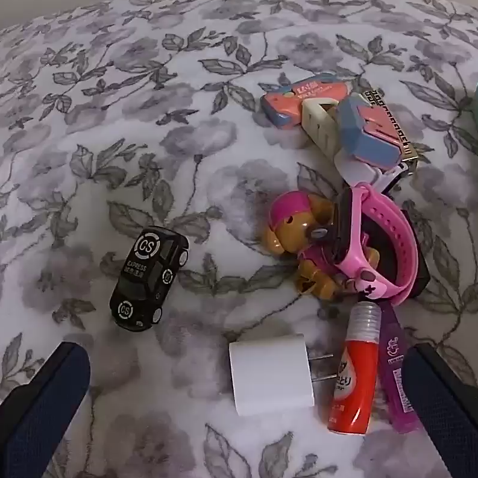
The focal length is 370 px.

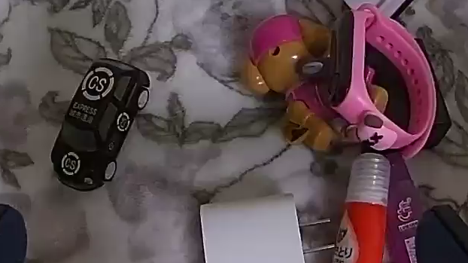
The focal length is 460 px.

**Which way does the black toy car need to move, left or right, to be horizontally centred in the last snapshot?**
right

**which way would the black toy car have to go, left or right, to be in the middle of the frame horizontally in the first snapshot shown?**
right

